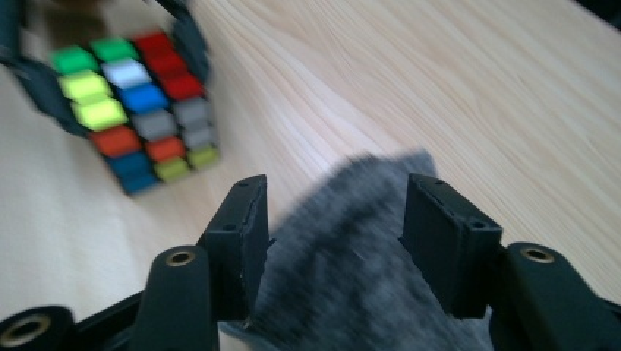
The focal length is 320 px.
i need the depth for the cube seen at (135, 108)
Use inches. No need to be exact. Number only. 6
